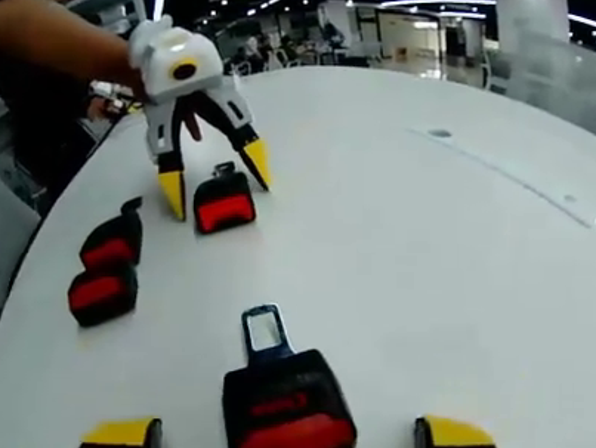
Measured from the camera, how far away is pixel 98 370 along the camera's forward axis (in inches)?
5.95

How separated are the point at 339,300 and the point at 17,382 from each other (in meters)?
0.249

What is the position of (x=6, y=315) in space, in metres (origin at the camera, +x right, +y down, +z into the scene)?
(-0.302, 0.076, 0.209)

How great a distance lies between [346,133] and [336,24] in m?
6.145

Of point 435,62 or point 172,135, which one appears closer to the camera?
point 172,135

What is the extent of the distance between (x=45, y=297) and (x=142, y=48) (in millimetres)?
251

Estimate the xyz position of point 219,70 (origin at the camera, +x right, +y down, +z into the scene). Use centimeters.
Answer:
(-6.9, -14.7, 26.3)

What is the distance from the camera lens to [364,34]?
5.161 metres

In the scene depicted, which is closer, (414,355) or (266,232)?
(414,355)

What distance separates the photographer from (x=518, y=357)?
128mm

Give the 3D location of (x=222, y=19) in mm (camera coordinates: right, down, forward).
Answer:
(-1387, -4258, 5280)

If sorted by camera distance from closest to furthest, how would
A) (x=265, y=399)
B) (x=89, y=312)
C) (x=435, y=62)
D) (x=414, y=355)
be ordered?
(x=265, y=399)
(x=414, y=355)
(x=89, y=312)
(x=435, y=62)

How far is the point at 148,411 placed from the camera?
12.7cm

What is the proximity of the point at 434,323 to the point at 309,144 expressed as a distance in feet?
1.047

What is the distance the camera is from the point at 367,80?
3.105 feet

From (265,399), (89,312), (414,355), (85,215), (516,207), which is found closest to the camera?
(265,399)

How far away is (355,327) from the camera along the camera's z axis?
16.3 cm

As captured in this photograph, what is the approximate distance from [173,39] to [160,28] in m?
0.023

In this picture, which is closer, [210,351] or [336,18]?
[210,351]

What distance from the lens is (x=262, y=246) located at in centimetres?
23.7

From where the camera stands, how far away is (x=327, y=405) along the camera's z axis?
96mm

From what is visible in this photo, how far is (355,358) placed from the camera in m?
0.146

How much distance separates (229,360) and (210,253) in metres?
0.103
